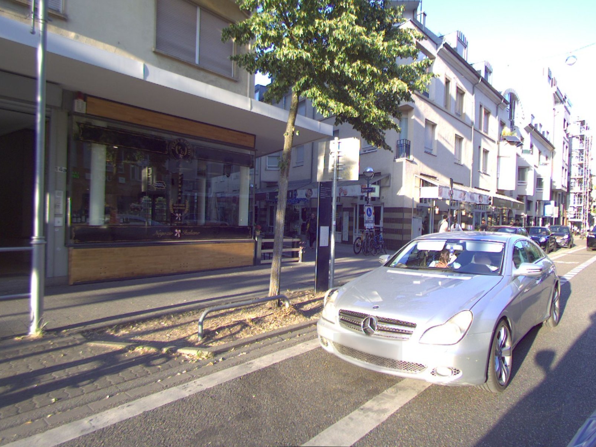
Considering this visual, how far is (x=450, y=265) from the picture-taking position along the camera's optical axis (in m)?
5.22

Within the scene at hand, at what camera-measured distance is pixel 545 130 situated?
1535 inches

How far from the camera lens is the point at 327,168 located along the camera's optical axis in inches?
277

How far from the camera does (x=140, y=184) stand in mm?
17903

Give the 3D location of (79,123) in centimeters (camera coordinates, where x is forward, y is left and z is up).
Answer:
(887, 509, 224)

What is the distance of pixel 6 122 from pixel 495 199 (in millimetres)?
23805

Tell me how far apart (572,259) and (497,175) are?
13126mm

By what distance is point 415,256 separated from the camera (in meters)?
5.50

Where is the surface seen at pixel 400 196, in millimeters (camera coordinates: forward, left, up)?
(17301, -4879, 1221)

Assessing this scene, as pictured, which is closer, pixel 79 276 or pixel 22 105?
pixel 22 105

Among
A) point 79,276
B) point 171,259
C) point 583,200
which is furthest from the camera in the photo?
point 583,200

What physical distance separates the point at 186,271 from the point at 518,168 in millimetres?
31867

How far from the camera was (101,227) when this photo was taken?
9.61 m

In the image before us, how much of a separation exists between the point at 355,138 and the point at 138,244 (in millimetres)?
5160

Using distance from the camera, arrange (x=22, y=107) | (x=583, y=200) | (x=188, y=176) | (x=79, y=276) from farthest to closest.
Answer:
1. (x=583, y=200)
2. (x=188, y=176)
3. (x=79, y=276)
4. (x=22, y=107)

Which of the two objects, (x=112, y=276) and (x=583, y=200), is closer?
(x=112, y=276)

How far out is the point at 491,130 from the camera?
2590cm

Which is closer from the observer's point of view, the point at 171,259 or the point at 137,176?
the point at 171,259

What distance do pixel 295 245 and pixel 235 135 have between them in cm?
398

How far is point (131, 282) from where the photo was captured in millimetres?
7820

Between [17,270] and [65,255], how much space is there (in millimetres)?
1319

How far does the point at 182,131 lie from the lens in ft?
29.6

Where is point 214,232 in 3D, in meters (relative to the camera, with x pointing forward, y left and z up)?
(9.71, 2.16, -0.24)
